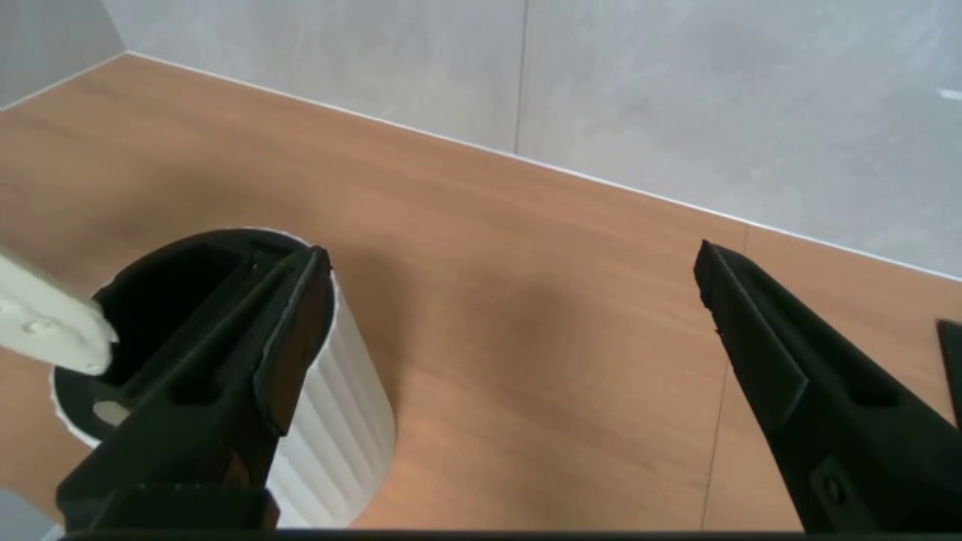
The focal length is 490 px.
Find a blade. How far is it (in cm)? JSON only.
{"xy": [53, 323], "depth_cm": 21.6}
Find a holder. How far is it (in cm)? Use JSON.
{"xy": [337, 414], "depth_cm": 30.6}
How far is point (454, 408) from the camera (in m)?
0.466
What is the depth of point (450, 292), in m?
0.561
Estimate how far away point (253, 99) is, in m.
0.813
